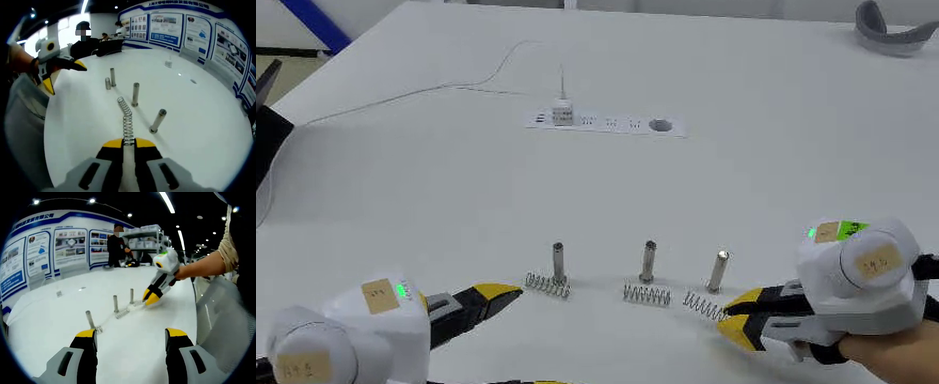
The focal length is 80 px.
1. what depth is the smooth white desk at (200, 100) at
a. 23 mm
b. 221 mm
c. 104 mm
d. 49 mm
b
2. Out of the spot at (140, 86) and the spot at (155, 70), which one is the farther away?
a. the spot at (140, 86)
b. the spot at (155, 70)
b
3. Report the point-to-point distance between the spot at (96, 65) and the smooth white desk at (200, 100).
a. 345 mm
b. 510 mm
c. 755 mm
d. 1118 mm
b
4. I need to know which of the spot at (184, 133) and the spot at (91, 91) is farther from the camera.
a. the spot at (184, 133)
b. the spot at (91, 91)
b
